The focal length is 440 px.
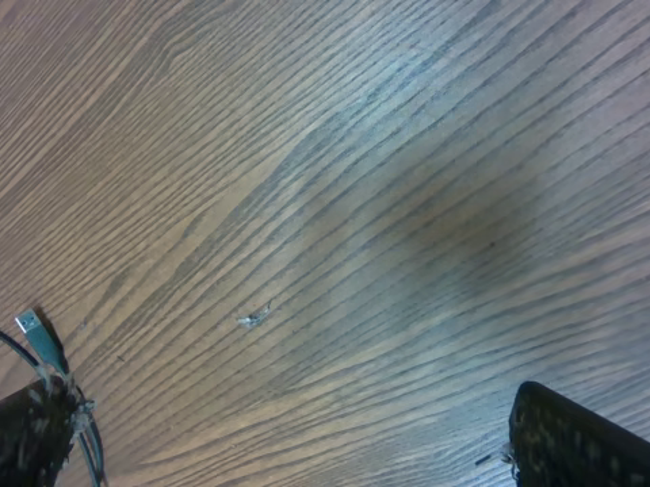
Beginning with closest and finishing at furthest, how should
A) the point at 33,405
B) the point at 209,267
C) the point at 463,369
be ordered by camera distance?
1. the point at 33,405
2. the point at 463,369
3. the point at 209,267

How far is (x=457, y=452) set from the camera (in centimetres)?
25.6

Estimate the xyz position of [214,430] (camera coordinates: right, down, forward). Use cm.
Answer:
(-7.4, 12.6, 29.2)

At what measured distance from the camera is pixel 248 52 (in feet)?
0.787

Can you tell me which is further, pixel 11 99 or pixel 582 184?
pixel 11 99

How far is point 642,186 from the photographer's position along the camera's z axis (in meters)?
0.212

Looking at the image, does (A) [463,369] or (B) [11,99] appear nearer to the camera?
(A) [463,369]

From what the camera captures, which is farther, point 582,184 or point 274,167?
point 274,167

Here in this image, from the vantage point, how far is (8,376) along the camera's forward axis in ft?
1.069

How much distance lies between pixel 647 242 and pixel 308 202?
167mm

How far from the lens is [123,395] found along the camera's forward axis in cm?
30.4

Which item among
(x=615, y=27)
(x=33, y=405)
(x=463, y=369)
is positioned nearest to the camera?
(x=33, y=405)

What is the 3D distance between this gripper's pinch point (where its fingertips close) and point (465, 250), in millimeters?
163

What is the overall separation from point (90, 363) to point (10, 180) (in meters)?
0.140

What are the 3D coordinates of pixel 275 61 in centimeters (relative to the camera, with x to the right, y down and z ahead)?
(-2.7, -9.9, 23.8)

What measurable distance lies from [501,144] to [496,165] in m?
0.011

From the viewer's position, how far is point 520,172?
0.727 feet

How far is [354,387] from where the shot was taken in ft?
0.863

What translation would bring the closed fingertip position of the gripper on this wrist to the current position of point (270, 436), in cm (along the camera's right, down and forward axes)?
(-3.0, 9.0, 18.8)

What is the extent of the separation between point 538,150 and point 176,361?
0.812ft

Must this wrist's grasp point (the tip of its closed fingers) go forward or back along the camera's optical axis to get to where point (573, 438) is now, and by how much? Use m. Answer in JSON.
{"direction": "back", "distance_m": 0.019}

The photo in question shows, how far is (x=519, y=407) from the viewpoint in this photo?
0.095m

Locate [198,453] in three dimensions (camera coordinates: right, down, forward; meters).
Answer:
(-0.088, 0.145, 0.298)

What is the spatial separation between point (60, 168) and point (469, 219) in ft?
0.846

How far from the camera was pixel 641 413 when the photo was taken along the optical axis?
0.757 feet

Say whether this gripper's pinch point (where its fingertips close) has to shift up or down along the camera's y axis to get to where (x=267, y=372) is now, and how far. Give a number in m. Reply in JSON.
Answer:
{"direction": "down", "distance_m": 0.047}

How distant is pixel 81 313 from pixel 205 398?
0.106 meters
